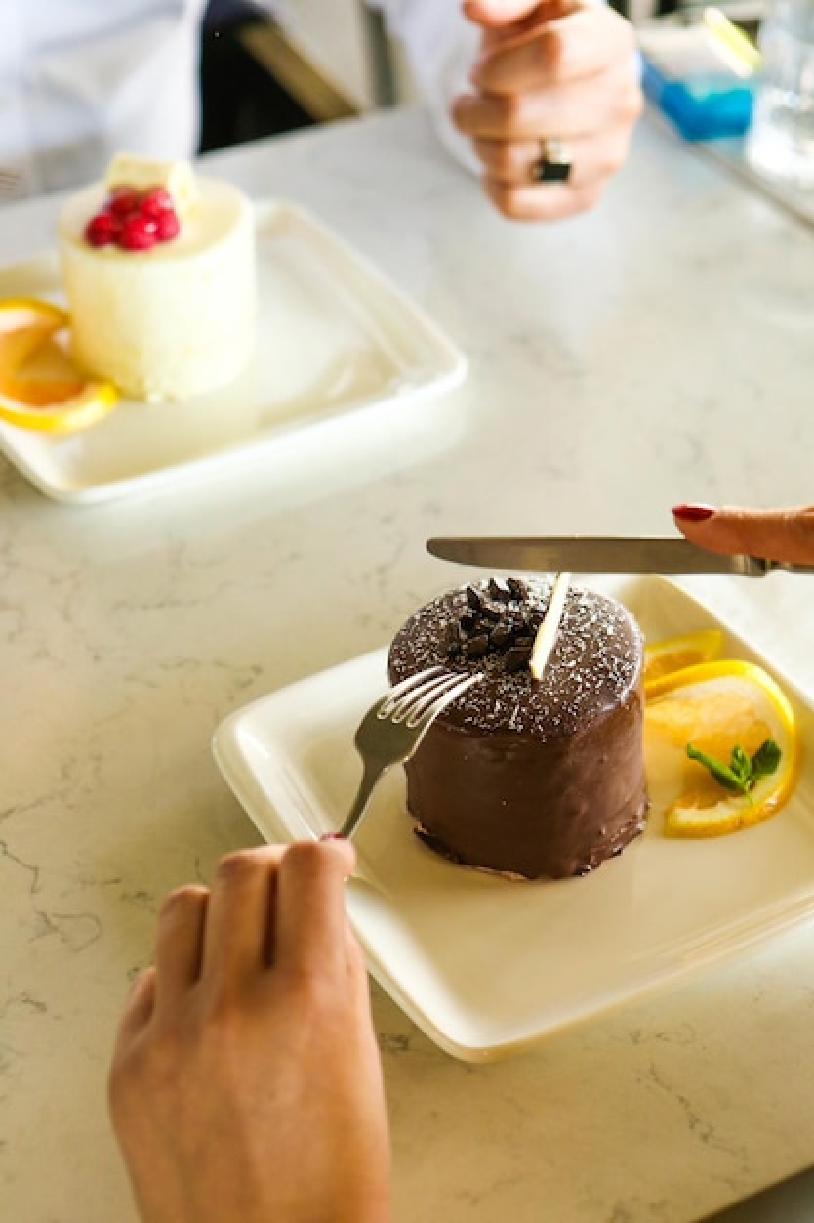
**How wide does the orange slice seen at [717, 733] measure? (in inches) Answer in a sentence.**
The real width of the orange slice seen at [717, 733] is roughly 2 inches.

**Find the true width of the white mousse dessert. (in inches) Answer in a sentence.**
A grasp on the white mousse dessert requires a jaw opening of about 3 inches.

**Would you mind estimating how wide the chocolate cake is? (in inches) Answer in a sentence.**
The real width of the chocolate cake is roughly 3 inches.

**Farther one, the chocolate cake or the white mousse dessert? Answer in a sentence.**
When the chocolate cake and the white mousse dessert are compared by camera distance, the farther is the white mousse dessert.

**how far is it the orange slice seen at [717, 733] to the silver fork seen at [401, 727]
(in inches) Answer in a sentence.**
The vector from the orange slice seen at [717, 733] to the silver fork seen at [401, 727] has a length of 4 inches.

